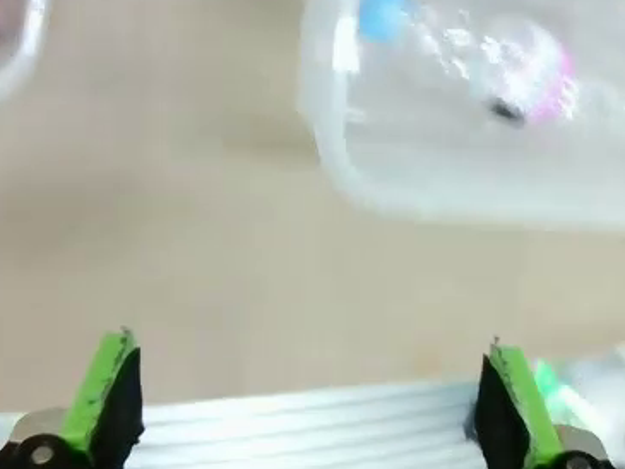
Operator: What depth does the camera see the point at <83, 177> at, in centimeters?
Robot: 39.6 centimeters
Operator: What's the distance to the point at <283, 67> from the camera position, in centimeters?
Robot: 42.0 centimeters
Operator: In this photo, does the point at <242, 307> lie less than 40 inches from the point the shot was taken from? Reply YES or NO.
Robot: YES
